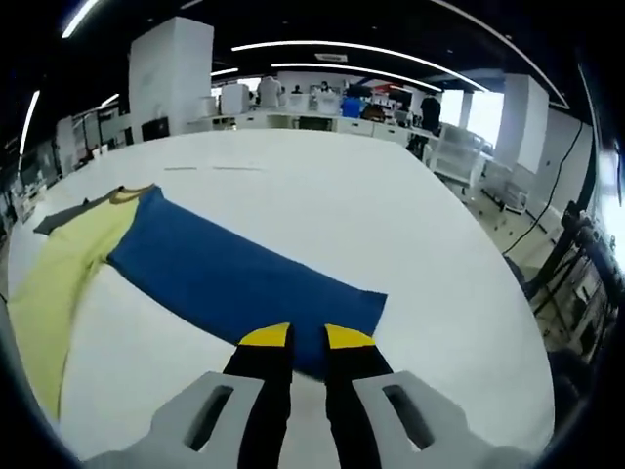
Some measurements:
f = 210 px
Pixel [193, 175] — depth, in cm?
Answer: About 39.1 cm from the camera.
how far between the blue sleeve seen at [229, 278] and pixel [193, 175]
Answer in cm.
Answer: About 32.9 cm, straight-line.
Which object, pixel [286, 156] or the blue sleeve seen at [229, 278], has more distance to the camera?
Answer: It's pixel [286, 156].
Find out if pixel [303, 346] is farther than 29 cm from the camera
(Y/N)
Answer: N
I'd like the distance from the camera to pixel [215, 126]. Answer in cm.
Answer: Depth: 297.0 cm.
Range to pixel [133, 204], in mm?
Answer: Maybe 277 mm.
